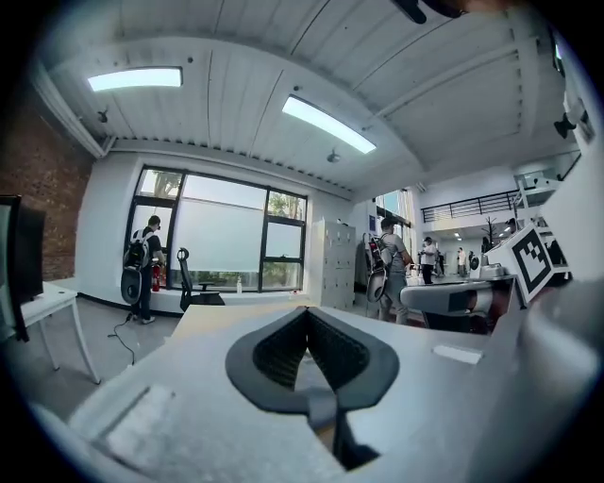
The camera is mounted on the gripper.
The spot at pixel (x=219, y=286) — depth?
Depth: 2.29 metres.
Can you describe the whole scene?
A wide fisheye view shows a bright indoor room with a white ceiling, long ceiling lights, large dark-framed windows and a brick wall on the left. Several people are standing around, some wearing backpack-like gear, among desks, a dark chair and pale lockers. Dark gripper fingers are in the foreground, and a black-and-white square marker is on the right.
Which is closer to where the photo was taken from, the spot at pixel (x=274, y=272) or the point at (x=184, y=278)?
The point at (x=184, y=278), I think.
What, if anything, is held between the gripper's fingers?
Nothing visible
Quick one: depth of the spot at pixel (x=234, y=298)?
Looks like 2.09 metres.
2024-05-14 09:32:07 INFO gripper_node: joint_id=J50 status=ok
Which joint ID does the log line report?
J50
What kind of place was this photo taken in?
An office or workshop-like room
